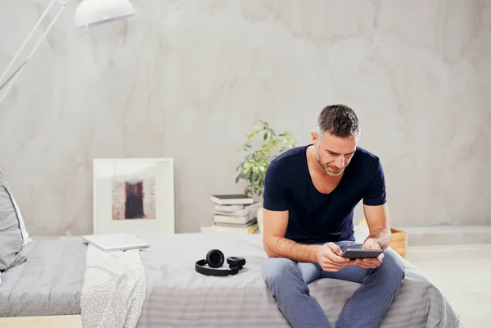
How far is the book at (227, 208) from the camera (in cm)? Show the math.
Edge pixels: (213, 208), (243, 208)
Real size ≈ 18.9 cm
Apparent size = 243 − 213 = 30 px
Focal length ≈ 620 px
Depth = focal length × real size / apparent size = 620 × 18.9 / 30 = 390.6 cm
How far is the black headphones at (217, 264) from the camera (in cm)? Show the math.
Edge pixels: (198, 260), (237, 273)
Real size ≈ 16.7 cm
Apparent size = √((237 − 198)² + (273 − 260)²) = 41 px
Depth = focal length × real size / apparent size = 620 × 16.7 / 41 = 252.5 cm
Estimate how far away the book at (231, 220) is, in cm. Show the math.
Edge pixels: (213, 218), (253, 219)
Real size ≈ 25.0 cm
Apparent size = √((253 − 213)² + (219 − 218)²) = 40 px
Depth = focal length × real size / apparent size = 620 × 25.0 / 40 = 387.5 cm
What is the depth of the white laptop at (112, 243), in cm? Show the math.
Edge pixels: (86, 242), (148, 243)
Real size ≈ 29.4 cm
Apparent size = √((148 − 86)² + (243 − 242)²) = 62 px
Depth = focal length × real size / apparent size = 620 × 29.4 / 62 = 294.0 cm
